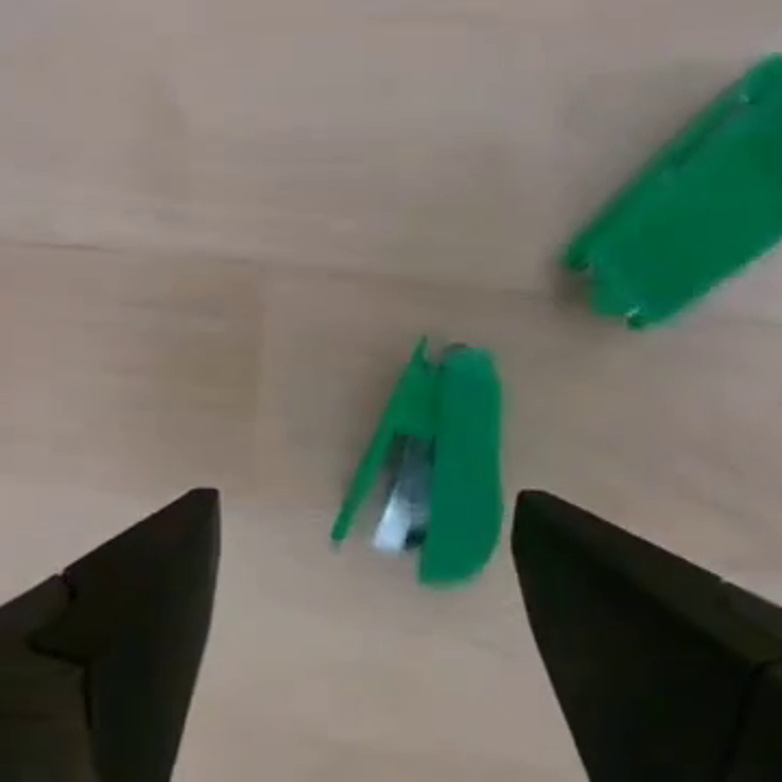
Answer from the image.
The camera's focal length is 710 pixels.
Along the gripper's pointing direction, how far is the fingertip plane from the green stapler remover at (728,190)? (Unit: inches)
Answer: approx. 0.4 inches
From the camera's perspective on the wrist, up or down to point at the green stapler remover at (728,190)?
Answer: up
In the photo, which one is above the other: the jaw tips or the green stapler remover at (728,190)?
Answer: the green stapler remover at (728,190)
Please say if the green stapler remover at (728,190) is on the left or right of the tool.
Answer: right
